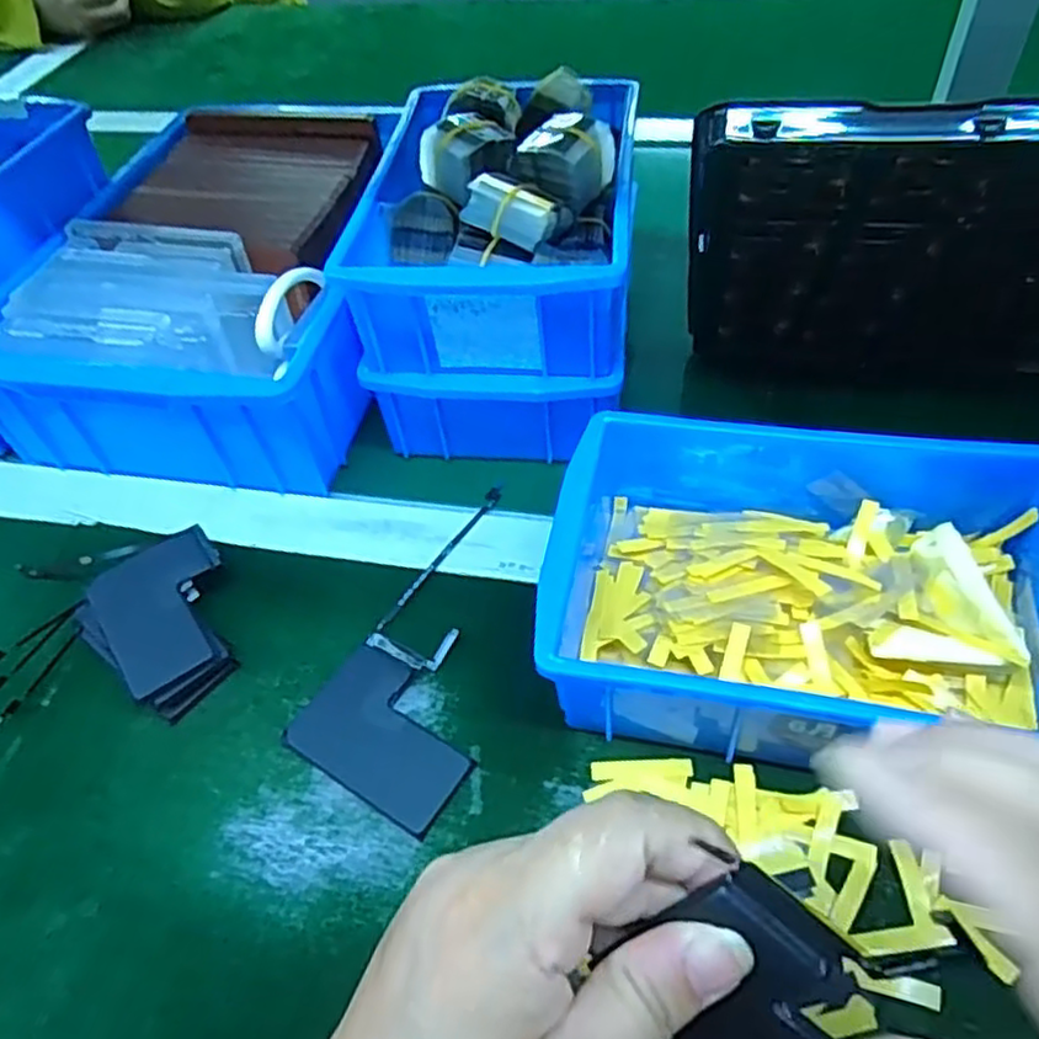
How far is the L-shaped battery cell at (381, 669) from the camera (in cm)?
36.0
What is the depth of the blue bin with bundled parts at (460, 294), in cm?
41.9
